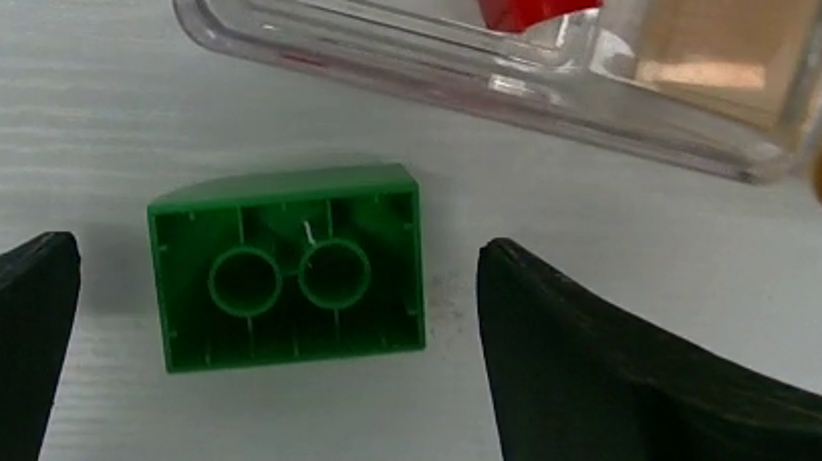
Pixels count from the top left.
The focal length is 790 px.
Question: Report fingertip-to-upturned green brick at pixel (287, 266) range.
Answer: 7 millimetres

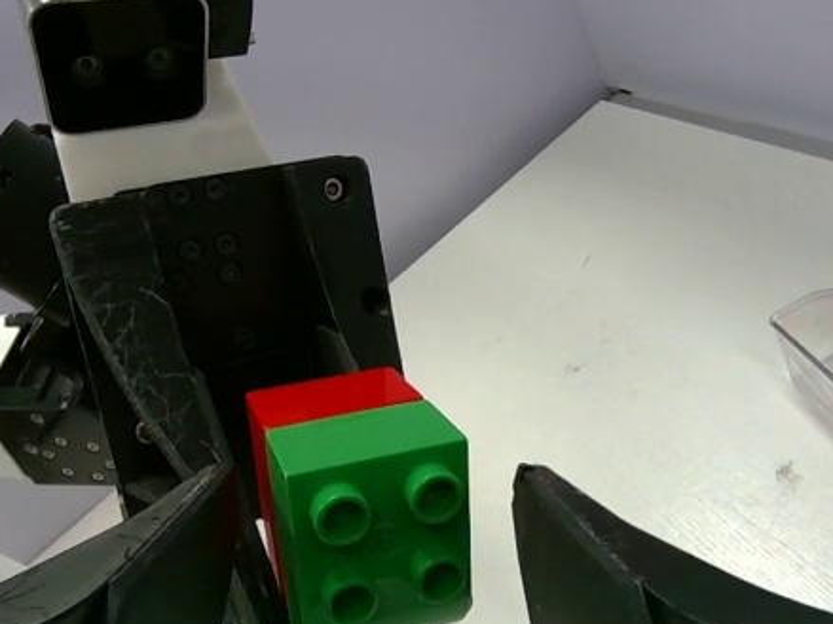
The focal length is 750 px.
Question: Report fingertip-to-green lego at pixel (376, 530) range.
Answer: 24 millimetres

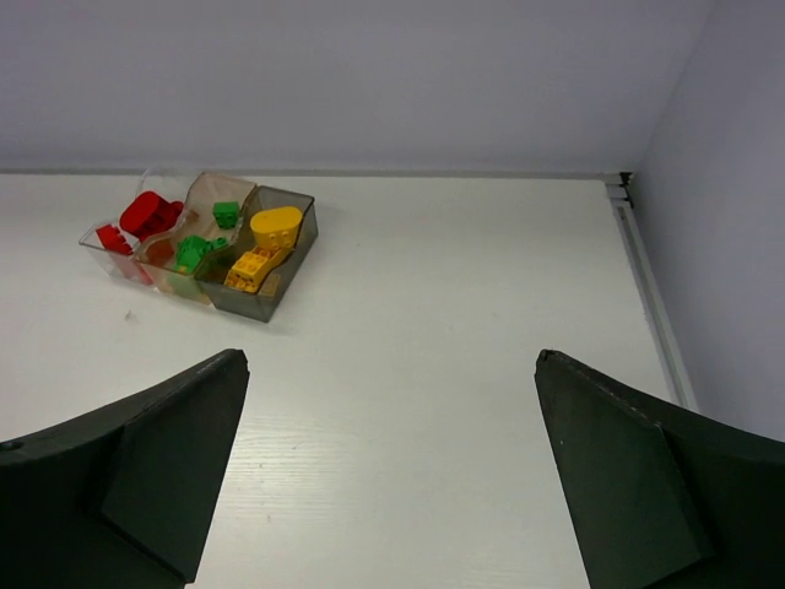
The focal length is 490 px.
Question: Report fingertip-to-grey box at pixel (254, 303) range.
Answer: 422 millimetres

